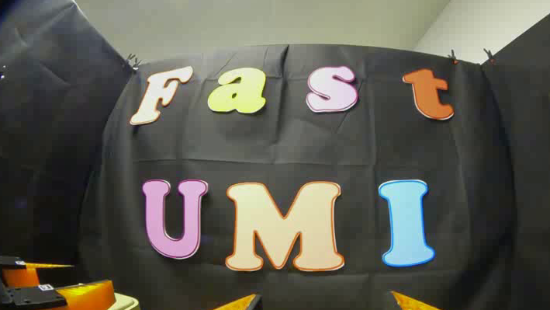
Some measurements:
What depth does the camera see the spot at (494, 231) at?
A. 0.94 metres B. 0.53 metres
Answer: B.
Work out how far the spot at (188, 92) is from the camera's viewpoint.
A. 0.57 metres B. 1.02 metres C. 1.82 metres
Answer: B.
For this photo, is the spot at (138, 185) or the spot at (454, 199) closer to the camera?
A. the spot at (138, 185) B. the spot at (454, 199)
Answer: B.
